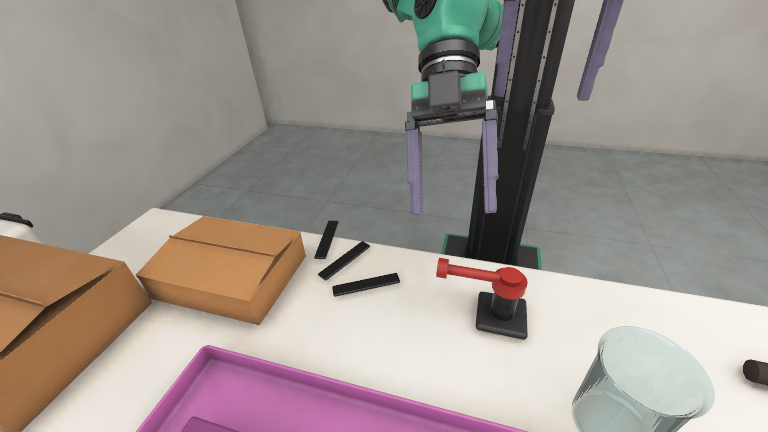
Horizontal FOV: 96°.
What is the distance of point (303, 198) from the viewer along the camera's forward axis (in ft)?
7.51

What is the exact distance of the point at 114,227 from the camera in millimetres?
2001

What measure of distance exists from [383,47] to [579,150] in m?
1.69

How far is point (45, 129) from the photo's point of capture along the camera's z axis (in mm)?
1627

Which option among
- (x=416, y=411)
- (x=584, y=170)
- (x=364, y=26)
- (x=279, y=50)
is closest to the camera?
(x=416, y=411)

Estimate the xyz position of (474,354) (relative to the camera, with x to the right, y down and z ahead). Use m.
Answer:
(0.131, 0.201, 0.508)

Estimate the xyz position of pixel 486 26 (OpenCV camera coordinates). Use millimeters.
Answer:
(120, -223, 412)

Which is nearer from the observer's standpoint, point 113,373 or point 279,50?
point 113,373

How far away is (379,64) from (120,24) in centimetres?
164.7

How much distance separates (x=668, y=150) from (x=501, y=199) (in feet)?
7.11

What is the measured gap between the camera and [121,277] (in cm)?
55.0

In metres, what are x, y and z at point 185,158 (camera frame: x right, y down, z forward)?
(-1.368, -0.396, 2.413)

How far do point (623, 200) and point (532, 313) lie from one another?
6.516 feet

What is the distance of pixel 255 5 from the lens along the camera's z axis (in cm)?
276.7

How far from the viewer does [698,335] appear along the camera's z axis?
517 millimetres

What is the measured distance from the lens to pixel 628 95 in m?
2.41

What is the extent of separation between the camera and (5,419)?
0.43 meters

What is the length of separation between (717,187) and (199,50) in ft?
11.44

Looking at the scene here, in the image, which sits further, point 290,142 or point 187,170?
point 290,142

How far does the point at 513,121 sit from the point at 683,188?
188.1 centimetres

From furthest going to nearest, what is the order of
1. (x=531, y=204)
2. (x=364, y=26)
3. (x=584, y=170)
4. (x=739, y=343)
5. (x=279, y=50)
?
(x=279, y=50) > (x=364, y=26) > (x=584, y=170) > (x=531, y=204) > (x=739, y=343)

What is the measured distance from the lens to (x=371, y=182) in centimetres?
241.3

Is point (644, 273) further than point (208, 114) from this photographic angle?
No
